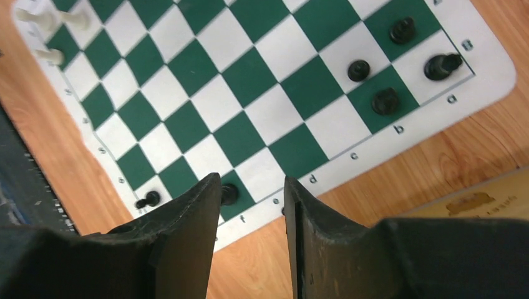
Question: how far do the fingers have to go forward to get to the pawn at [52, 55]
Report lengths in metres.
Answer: approximately 0.163 metres

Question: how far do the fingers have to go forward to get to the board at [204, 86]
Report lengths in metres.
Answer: approximately 0.108 metres

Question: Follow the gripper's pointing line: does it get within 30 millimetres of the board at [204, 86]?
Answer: no

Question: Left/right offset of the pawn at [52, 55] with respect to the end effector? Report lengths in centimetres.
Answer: 20.9 centimetres left

